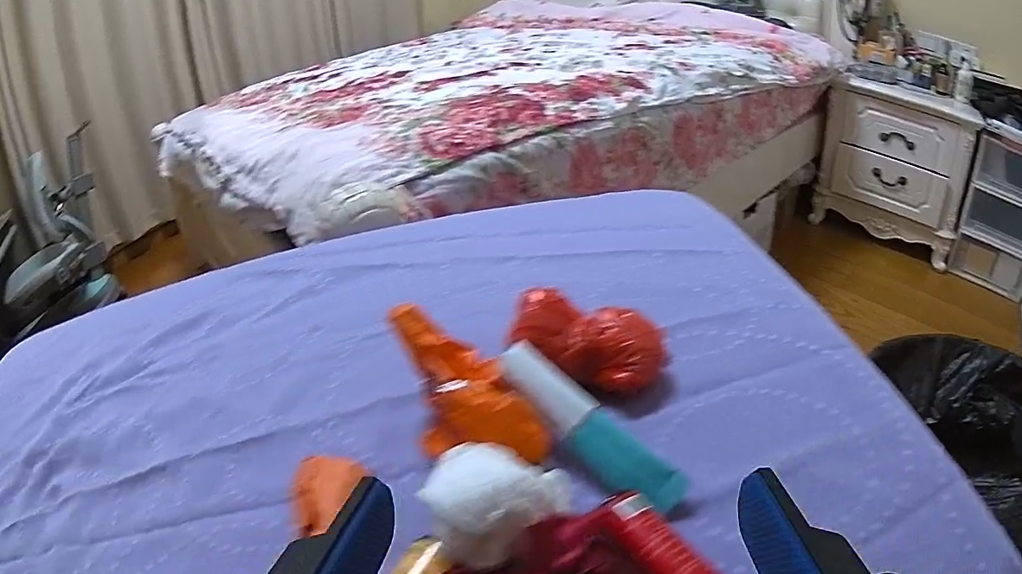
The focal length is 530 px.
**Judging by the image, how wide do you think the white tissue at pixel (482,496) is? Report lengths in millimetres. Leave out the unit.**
37

